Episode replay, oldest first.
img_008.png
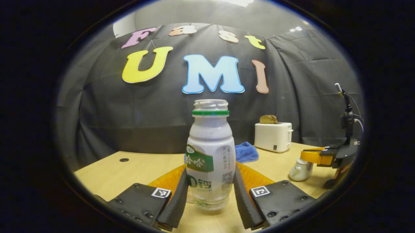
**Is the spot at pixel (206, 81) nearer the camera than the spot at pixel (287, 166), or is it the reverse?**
The spot at pixel (287, 166).

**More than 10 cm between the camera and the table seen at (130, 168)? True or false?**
True.

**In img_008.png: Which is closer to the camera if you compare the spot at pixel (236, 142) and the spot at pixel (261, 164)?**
The spot at pixel (261, 164).

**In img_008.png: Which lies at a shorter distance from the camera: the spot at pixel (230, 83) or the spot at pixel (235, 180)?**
The spot at pixel (235, 180).

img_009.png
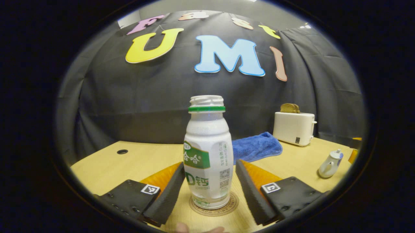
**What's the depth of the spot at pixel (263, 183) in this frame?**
6.9 cm.

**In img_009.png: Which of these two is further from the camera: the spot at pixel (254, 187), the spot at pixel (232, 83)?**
The spot at pixel (232, 83).

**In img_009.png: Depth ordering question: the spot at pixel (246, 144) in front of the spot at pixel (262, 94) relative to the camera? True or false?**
True.

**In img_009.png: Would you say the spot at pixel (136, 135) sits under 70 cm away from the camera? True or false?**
True.

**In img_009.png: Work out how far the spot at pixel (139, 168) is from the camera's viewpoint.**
22.6 cm.

